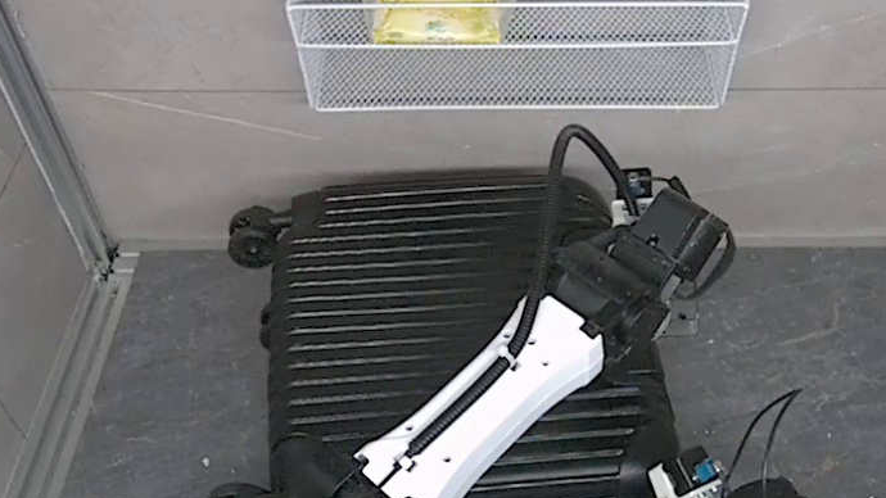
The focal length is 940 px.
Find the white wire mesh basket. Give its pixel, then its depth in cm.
(582, 21), 91.4 cm
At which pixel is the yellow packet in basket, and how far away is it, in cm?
(417, 0), 89.0 cm
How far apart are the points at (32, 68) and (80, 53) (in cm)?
5.6
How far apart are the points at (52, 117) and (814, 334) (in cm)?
94.4
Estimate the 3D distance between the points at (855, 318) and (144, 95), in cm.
89.7
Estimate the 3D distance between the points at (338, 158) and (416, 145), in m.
0.097
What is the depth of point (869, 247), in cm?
123.9
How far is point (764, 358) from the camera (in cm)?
111.9
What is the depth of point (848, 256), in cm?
122.5
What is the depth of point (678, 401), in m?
1.088
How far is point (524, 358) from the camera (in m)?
0.622
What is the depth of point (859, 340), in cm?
114.0
